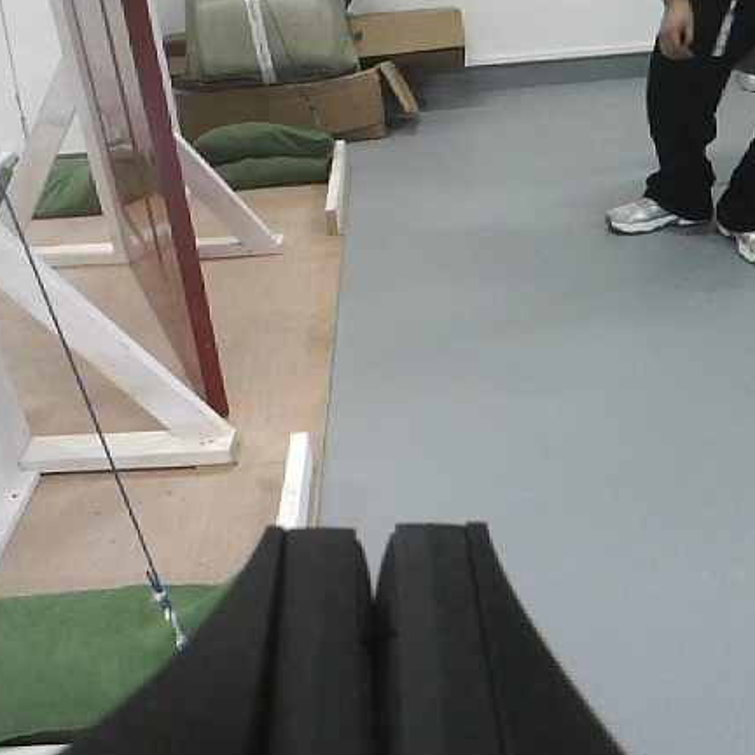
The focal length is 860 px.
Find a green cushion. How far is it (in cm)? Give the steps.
Pixel: (46, 658)
Endpoints: (42, 595), (54, 740)
Size in pixels = √((54 − 42)² + (740 − 595)²) = 145 px
Real size ≈ 17.7 cm
Depth = focal length × real size ÷ size in pixels = 860 × 17.7 ÷ 145 = 105.0 cm
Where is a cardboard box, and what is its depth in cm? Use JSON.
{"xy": [306, 105], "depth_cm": 325.1}
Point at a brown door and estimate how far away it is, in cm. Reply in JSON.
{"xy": [173, 214], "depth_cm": 152.4}
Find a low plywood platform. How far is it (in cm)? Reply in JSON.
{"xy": [247, 280], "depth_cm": 231.3}
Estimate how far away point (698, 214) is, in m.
2.390
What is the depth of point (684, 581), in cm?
131.2
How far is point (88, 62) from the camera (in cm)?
192.7
